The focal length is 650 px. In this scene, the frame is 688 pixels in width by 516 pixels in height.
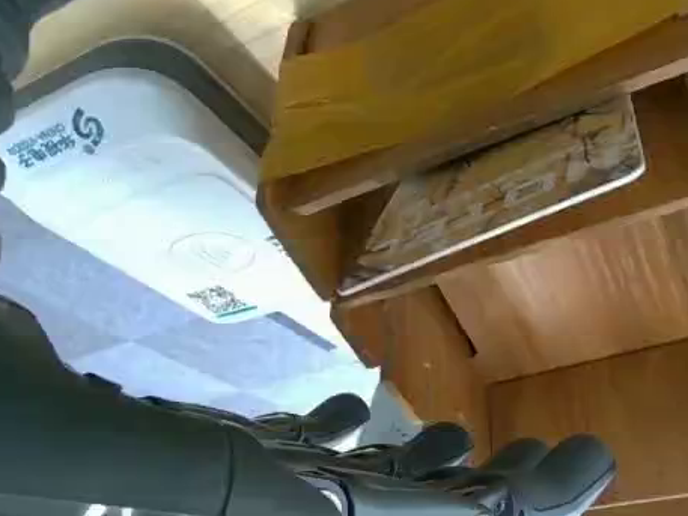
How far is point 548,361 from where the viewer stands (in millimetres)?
226

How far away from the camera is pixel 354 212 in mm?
184

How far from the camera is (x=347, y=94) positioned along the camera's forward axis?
163 millimetres

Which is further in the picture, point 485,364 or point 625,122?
point 485,364

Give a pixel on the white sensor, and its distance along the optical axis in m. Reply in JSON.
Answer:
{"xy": [161, 227], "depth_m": 0.239}

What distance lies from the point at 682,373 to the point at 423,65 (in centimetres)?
13.1

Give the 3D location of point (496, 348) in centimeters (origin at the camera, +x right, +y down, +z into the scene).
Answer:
(5.5, 3.3, 22.9)

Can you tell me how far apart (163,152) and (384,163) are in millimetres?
87

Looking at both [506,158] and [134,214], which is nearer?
[506,158]

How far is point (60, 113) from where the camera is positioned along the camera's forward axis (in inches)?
8.01

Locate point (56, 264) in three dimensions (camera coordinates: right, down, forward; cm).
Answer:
(-73.3, 1.9, 180.6)

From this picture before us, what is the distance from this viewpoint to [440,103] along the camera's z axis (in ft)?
0.474

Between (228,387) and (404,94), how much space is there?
2.412 m

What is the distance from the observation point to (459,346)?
0.230 m

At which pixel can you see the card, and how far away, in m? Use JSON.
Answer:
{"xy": [508, 187], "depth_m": 0.110}

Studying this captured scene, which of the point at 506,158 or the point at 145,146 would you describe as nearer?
the point at 506,158

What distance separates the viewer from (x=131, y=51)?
0.649 ft

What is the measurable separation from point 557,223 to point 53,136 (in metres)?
0.151

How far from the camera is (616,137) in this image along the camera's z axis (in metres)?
0.102
